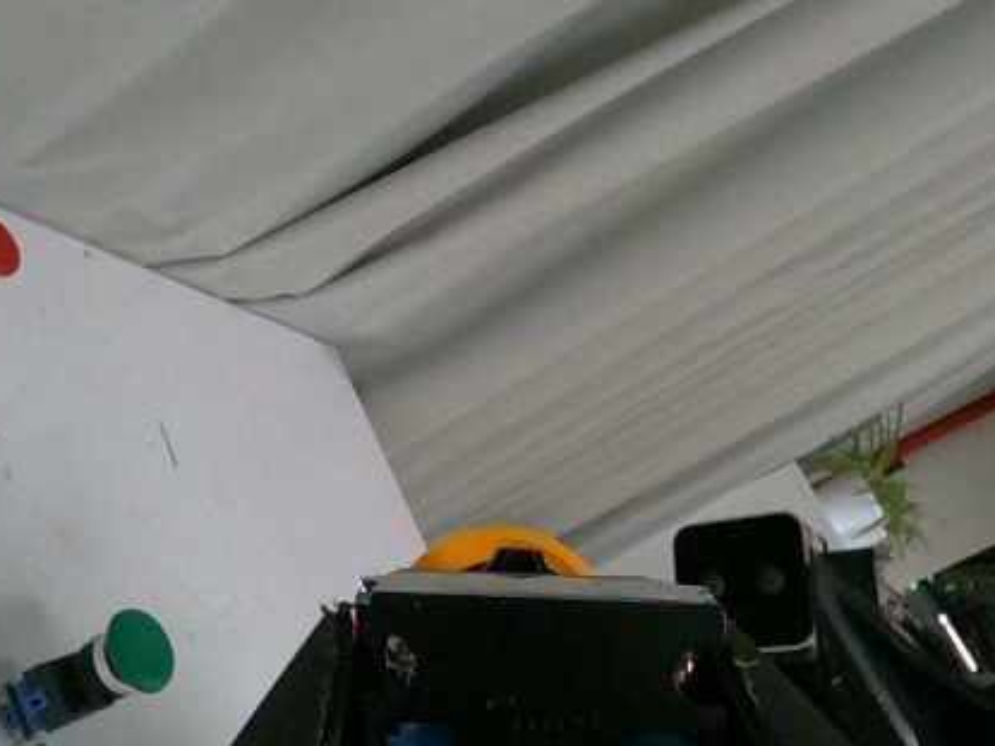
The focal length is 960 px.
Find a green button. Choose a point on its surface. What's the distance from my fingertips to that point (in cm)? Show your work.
Where the fingertips would meet: pixel (515, 617), depth ≈ 10.2 cm
Green button: pixel (137, 648), depth ≈ 41.2 cm
Forward = object depth − fingertip depth = 41.2 − 10.2 = 31.0 cm
Right of the fingertips ≈ -13.6 cm
Down from the fingertips ≈ 7.9 cm
Total distance = √(forward² + right² + down²) = √(31.0² + (-13.6)² + 7.9²) = 34.8 cm
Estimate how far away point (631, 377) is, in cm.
119.4
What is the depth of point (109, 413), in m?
0.611
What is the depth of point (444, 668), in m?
0.087
